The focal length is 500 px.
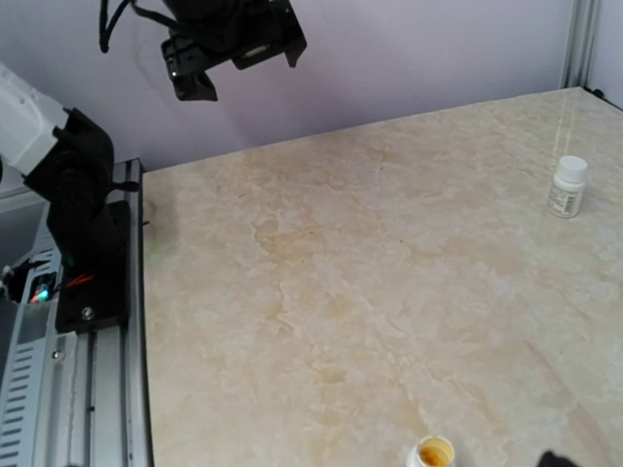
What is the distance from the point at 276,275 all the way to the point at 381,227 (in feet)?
0.399

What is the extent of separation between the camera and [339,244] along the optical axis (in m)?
0.490

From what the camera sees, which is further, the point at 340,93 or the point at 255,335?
the point at 340,93

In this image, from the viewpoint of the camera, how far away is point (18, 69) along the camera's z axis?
56.1cm

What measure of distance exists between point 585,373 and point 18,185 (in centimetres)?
70.7

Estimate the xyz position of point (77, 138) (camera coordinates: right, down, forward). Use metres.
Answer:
(-0.197, -0.082, 0.400)

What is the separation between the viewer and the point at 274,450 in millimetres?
324

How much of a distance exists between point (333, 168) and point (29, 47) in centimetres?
41.2

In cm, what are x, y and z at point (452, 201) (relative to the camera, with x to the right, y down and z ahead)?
(15.8, -3.5, 52.8)

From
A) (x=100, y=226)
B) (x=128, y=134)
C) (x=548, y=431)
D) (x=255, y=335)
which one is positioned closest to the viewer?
(x=548, y=431)

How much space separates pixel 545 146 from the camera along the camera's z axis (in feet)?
1.990

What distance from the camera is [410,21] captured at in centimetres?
67.2

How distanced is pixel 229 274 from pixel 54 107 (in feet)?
0.727

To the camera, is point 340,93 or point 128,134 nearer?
point 128,134

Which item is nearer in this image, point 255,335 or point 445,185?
point 255,335

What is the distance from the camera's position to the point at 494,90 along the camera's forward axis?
0.780 m

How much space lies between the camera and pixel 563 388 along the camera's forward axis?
33.5cm

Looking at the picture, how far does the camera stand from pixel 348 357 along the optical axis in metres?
0.381

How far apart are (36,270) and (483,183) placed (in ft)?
1.676

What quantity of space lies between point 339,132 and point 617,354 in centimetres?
45.3

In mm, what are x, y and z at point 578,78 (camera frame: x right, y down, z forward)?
(479, -274, 789)

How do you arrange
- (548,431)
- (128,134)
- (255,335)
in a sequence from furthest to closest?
(128,134) > (255,335) > (548,431)

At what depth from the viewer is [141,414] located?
1.155 feet
